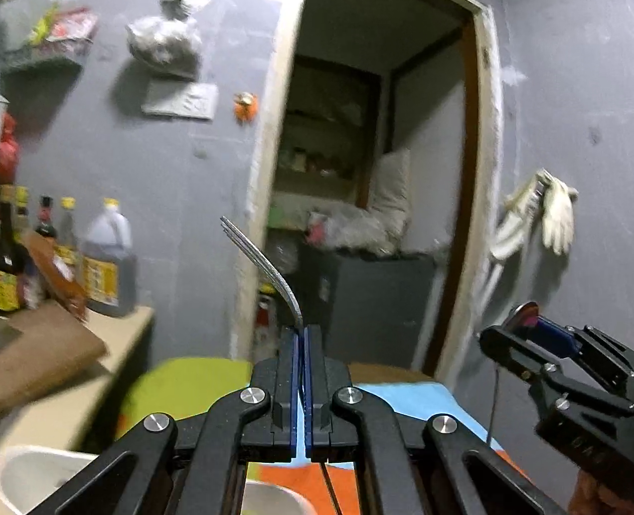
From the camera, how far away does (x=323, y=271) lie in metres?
1.307

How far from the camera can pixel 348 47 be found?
1713 mm

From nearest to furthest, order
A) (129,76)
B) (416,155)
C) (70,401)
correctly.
(70,401) → (129,76) → (416,155)

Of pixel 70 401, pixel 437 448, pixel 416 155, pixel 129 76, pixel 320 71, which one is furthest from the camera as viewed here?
pixel 320 71

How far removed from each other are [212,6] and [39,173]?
24.64 inches

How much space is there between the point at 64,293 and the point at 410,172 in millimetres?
1642

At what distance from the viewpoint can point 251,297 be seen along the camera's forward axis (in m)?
0.750

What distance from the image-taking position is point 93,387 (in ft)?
1.057

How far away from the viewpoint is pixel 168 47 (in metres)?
0.498

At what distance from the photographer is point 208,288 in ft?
2.317

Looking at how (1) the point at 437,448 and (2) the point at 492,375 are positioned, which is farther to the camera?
(2) the point at 492,375

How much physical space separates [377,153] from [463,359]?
1.476 m

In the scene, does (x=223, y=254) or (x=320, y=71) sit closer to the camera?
(x=223, y=254)

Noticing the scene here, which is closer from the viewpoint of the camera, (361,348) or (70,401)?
(70,401)

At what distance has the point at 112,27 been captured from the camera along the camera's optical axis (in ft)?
1.647

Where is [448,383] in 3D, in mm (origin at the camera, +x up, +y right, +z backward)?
(-454, 481, -976)

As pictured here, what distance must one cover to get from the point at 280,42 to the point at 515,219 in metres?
0.828

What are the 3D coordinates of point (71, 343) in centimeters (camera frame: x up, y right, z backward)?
(-12.8, -35.5, -33.1)

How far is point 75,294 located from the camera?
48.6 cm

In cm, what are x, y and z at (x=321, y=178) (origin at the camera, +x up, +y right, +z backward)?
(54.1, 3.3, -206.4)

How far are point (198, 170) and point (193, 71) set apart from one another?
0.247 meters

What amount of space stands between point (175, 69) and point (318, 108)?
1577 millimetres

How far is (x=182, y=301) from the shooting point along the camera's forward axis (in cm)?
69.1
